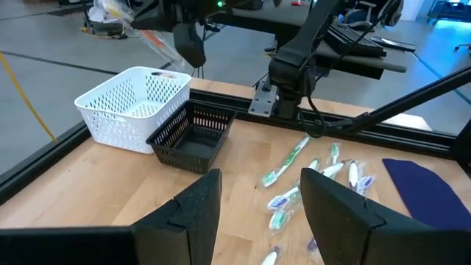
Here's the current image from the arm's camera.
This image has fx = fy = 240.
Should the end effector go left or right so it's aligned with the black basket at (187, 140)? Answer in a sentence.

The lateral correction needed for the black basket at (187, 140) is to the left.

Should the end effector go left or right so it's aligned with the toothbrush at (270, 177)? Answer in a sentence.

The lateral correction needed for the toothbrush at (270, 177) is to the right.

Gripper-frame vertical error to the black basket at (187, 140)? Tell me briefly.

The gripper should go 11.5 centimeters down.

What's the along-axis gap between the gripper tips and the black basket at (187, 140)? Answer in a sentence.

The along-axis distance from the fingertips to the black basket at (187, 140) works out to 34.3 centimeters.

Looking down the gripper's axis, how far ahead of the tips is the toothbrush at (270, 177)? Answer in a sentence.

Moving straight along its axis, the tool tip reaches the level of the toothbrush at (270, 177) after 25.3 centimeters.

